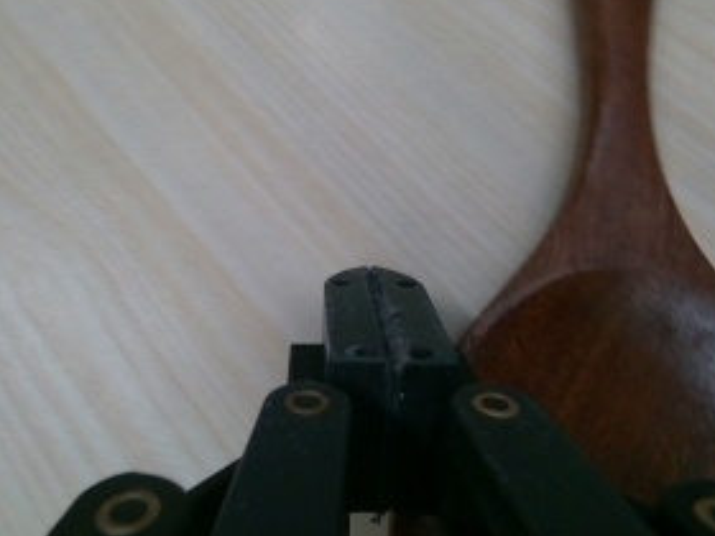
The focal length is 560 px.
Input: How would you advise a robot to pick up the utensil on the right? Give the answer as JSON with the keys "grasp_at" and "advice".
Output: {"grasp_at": "the narrow handle", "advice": "close the jaws across the handle with gentle force so the surface isn't scratched"}
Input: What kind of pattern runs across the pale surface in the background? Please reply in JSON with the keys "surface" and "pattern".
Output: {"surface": "pale tabletop", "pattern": "diagonal wood-grain streaks"}
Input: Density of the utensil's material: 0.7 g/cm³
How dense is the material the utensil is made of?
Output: The utensil's material has a density of 0.7 g/cm³.
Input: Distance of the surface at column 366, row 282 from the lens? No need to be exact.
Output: 0.10 metres
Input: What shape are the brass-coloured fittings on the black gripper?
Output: Round rings
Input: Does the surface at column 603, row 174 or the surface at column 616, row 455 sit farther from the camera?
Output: The surface at column 603, row 174
